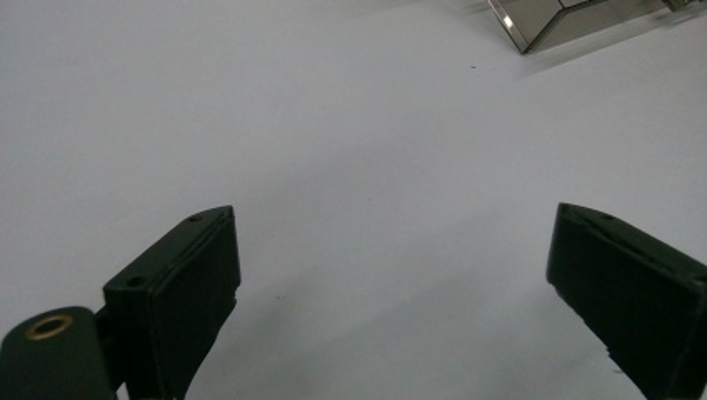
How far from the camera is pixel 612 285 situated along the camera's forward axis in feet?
0.237

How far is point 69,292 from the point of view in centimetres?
12.1

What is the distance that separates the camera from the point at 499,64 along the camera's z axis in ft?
0.636

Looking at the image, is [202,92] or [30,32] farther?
[30,32]

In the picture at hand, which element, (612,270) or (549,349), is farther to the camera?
(549,349)

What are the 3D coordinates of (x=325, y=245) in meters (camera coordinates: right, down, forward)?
(-0.010, 0.016, 0.131)

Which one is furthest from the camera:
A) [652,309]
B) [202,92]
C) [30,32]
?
[30,32]

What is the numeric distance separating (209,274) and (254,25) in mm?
188

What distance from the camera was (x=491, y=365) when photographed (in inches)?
4.22

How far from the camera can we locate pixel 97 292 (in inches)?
4.77

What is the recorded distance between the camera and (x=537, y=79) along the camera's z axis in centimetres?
18.7

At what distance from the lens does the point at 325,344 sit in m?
0.111

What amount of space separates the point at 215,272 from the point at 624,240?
0.278 ft

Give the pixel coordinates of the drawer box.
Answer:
(541,20)

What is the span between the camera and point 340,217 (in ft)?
0.453

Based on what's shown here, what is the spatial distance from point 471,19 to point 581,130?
4.03 inches

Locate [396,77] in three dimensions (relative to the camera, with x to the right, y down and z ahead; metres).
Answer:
(0.022, -0.064, 0.187)

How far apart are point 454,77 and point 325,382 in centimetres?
15.6
